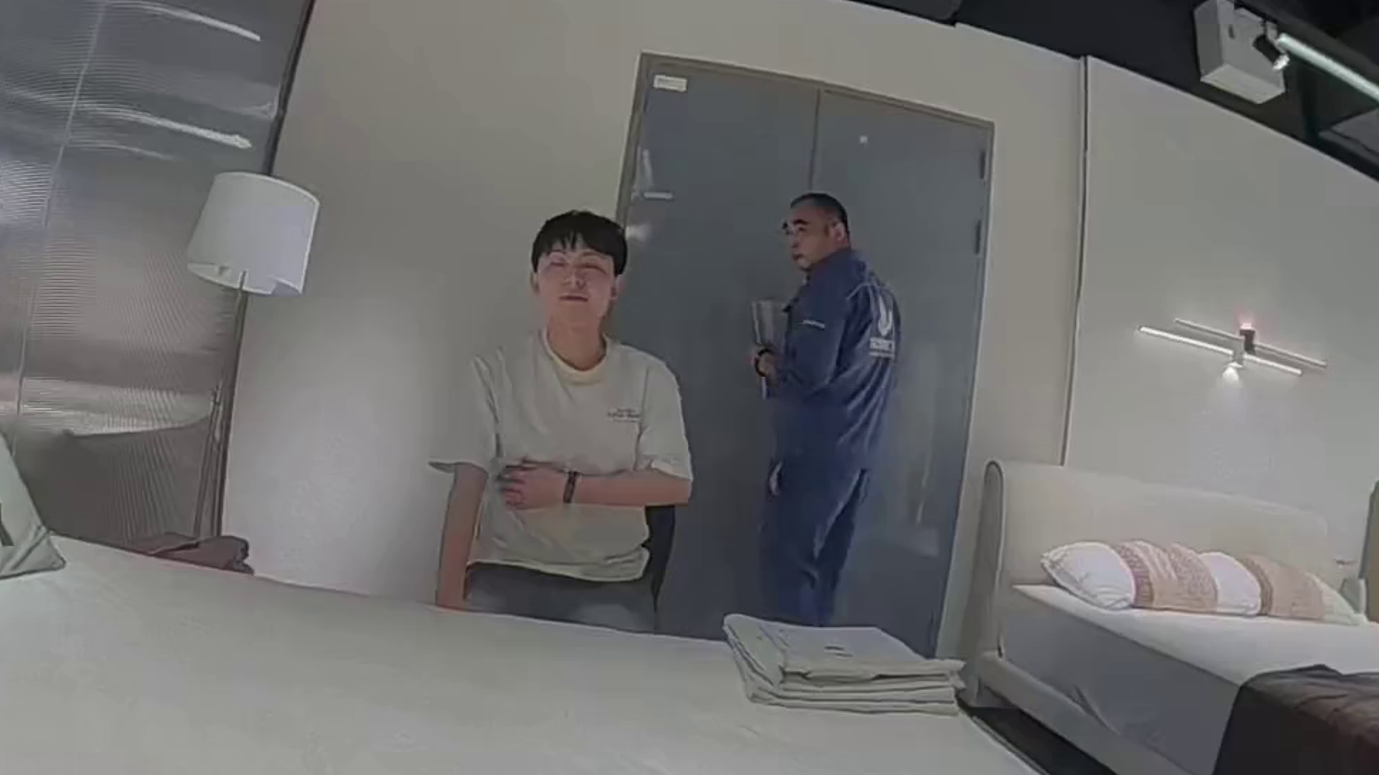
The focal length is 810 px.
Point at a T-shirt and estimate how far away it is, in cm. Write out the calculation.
Pixel: (617, 414)
Edges: (456, 438), (690, 474)
Size in pixels = √((690 - 456)² + (474 - 438)²) = 237 px
Physical size ≈ 44.6 cm
Depth = focal length · physical size / size in pixels = 810 · 44.6 / 237 = 152.4 cm
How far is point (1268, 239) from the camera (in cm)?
306.3
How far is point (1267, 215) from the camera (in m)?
3.060
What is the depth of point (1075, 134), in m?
2.991
